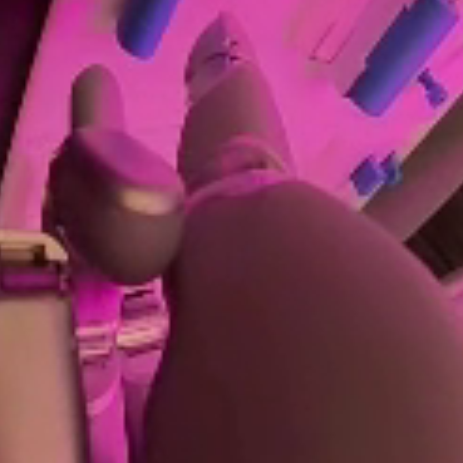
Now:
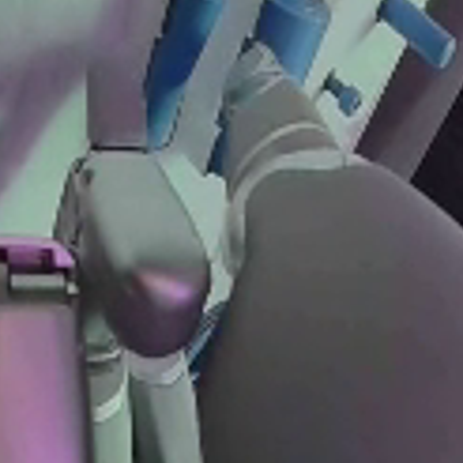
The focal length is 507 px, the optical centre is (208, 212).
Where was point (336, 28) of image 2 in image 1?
[456, 31]
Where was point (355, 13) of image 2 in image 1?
[457, 29]
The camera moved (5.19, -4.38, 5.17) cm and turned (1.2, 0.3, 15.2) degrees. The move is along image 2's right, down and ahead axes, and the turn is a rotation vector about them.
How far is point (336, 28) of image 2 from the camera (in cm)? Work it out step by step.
Same point in image 1: (456, 31)
Lens distortion: too large to triangulate
Estimated depth: about 23.1 cm
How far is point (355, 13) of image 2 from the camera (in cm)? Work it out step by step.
Same point in image 1: (457, 29)
Lens distortion: too large to triangulate
Estimated depth: about 23.8 cm
